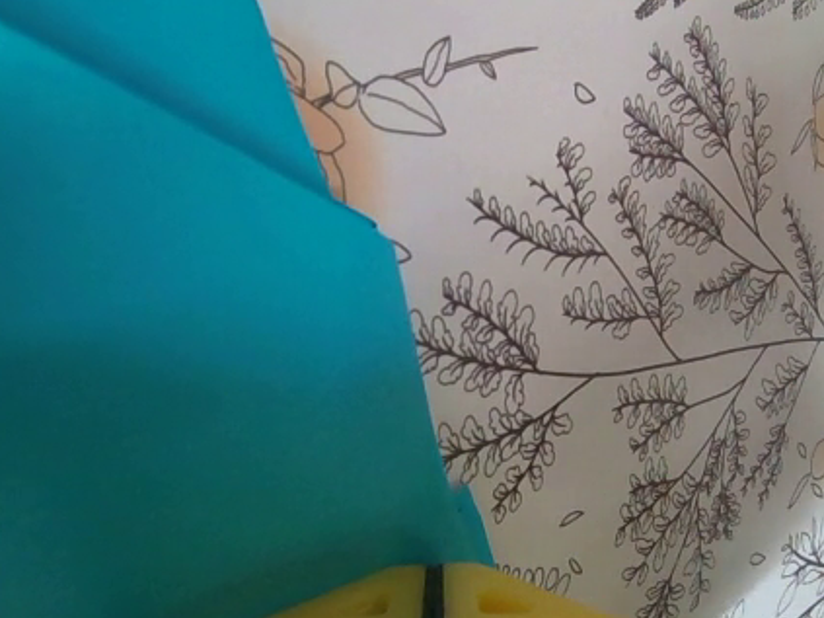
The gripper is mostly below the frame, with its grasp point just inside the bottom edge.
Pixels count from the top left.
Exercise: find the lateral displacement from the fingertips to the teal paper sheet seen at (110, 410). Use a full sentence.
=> The left/right gap between the gripper fingers and the teal paper sheet seen at (110, 410) measures 29 mm left.
